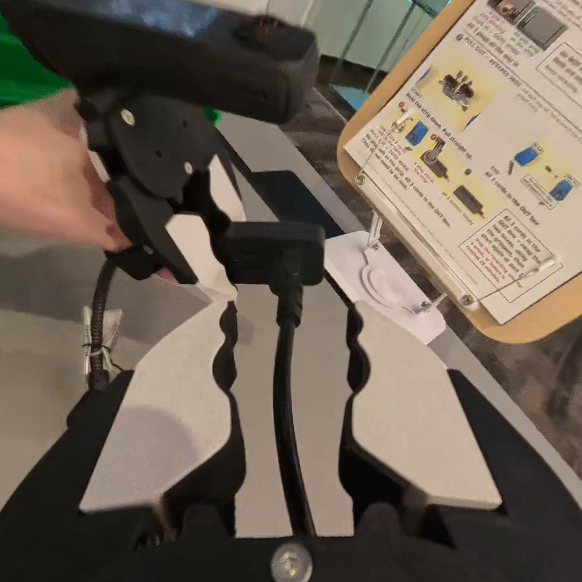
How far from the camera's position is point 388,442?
0.07 m

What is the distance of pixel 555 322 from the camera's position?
35.6cm

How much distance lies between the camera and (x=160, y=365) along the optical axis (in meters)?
0.09

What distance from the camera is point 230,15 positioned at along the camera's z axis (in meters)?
0.14

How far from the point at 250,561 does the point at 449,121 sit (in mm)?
460

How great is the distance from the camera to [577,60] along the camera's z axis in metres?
0.35

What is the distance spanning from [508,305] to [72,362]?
16.92 inches

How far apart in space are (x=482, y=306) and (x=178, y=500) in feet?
1.32

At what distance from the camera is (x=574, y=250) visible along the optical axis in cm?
34.8

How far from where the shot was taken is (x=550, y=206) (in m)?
0.36

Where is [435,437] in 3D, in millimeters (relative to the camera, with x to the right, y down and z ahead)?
(31, 31, 71)

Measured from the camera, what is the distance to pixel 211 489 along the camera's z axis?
0.07 metres

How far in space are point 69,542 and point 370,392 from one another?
0.07 meters

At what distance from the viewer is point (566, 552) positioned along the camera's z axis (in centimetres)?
5.1

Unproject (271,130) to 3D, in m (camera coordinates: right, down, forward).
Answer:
(-0.037, -0.312, 0.732)

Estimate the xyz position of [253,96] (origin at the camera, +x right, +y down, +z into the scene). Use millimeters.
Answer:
(-14, -73, 142)
